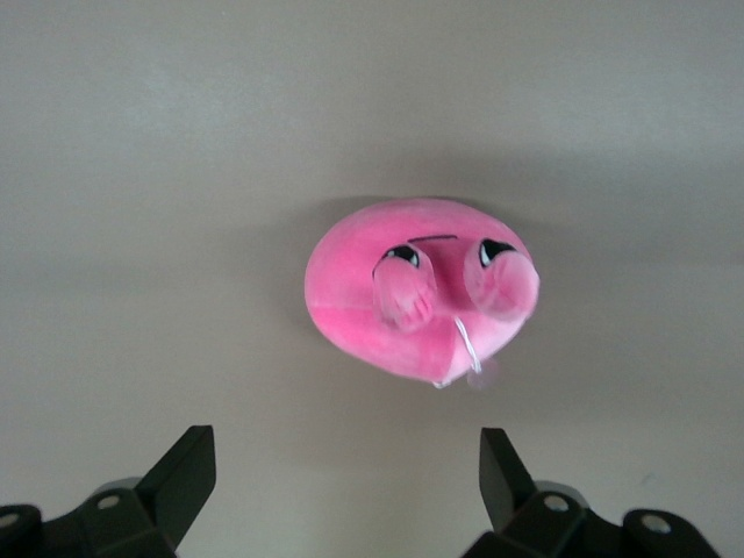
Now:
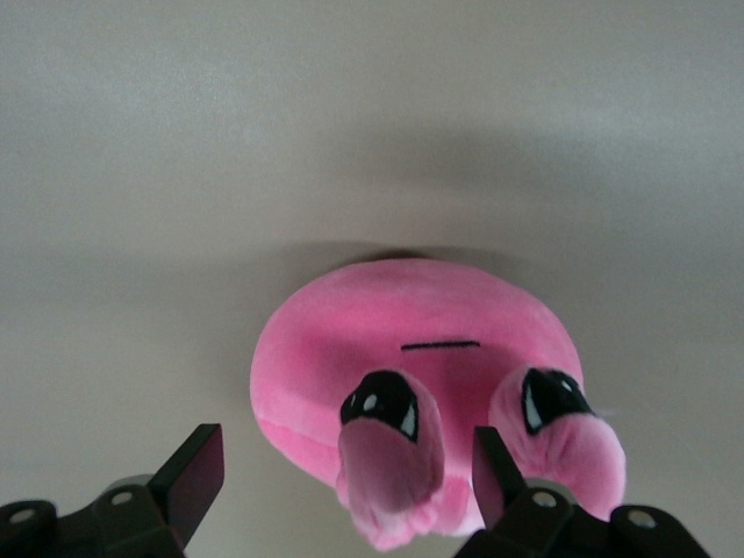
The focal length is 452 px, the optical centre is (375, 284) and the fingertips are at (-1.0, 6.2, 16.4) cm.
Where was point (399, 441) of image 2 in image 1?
[409, 266]
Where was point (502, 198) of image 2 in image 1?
[474, 158]
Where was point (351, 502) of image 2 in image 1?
[383, 304]
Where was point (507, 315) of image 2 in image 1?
[475, 222]
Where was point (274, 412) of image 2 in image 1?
[325, 298]
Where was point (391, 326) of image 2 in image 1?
[400, 229]
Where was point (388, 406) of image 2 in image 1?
[402, 253]
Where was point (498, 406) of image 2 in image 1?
[467, 261]
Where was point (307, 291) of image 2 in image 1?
[342, 221]
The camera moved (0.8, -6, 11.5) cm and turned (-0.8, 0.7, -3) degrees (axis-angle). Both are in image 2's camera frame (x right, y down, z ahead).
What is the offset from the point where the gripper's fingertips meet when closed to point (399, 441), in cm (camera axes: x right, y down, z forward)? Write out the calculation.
Match in image 1: (409, 266)
Lens distortion: small
Corrected for the turn = (409, 266) rotated by (0.8, -0.7, 3) degrees = (405, 261)
Parallax in y = 261 - 441 = -180 px
Pixels from centre = 261 - 284 = -23 px
Depth = (focal length · move down - pixels from centre · move ahead) / parallax = (452 · (-6) - (-23) · 11.5) / (-180) = (-2712 - (-264.5)) / (-180) = -2447.5 / (-180) = 13.6 cm
Right of the camera = (x - centre x) · depth / focal length = (399 - 375) · 13.6 / 452 = 0.7 cm
Down from the camera = (y - centre y) · depth / focal length = (441 - 284) · 13.6 / 452 = 4.7 cm
Offset = (right, down, depth) - fingertips = (0.7, 4.7, 13.6) - (-1.0, 6.2, 16.4) = (1.7, -1.5, -2.8) cm
Would the fingertips close on that exact spot? maybe
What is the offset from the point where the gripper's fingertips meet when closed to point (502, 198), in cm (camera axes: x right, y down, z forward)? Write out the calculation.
Match in image 1: (474, 158)
Lens distortion: small
Corrected for the turn = (474, 158) rotated by (0.8, -0.7, 3) degrees = (475, 157)
Parallax in y = 157 - 198 = -41 px
Pixels from centre = 157 - 284 = -127 px
Depth = (focal length · move down - pixels from centre · move ahead) / parallax = (452 · (-6) - (-127) · 11.5) / (-41) = (-2712 - (-1460.5)) / (-41) = -1251.5 / (-41) = 30.5 cm
Right of the camera = (x - centre x) · depth / focal length = (502 - 375) · 30.5 / 452 = 8.6 cm
Down from the camera = (y - centre y) · depth / focal length = (198 - 284) · 30.5 / 452 = -5.8 cm
Offset = (right, down, depth) - fingertips = (8.6, -5.8, 30.5) - (-1.0, 6.2, 16.4) = (9.6, -12.0, 14.1) cm
Would the fingertips close on that exact spot? no
